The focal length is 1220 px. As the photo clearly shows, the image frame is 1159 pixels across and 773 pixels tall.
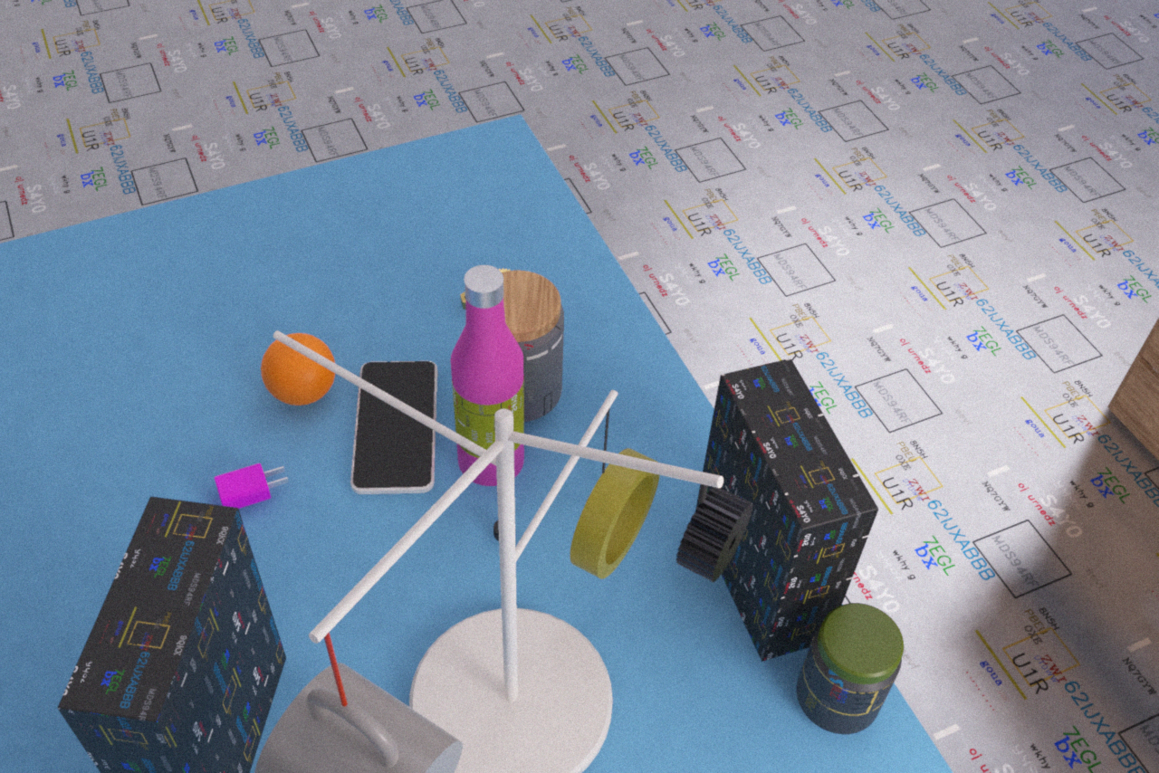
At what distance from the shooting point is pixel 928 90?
9.670ft

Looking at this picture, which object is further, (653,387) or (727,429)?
(653,387)

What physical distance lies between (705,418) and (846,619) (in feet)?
0.96

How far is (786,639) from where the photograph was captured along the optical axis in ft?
3.18

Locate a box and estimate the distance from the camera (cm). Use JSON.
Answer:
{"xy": [790, 503], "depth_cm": 85.4}

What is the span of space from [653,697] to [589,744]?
0.231 ft

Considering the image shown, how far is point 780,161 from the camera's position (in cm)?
275.7

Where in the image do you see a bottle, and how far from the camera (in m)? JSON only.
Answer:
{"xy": [486, 372], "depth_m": 0.980}

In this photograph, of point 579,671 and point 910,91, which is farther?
point 910,91

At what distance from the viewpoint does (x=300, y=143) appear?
2.75m

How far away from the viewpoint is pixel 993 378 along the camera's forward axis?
7.729 ft

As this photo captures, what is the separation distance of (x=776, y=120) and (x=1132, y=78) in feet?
3.03

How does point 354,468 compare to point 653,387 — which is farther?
point 653,387

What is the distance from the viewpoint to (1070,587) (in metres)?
2.06

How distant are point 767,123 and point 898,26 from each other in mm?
557

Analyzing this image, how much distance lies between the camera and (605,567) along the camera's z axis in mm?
936

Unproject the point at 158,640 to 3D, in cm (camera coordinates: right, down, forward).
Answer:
(-25.8, 15.6, 75.0)

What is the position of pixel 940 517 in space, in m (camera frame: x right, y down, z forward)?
(0.633, 0.230, 2.143)

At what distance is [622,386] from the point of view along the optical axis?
1.17m
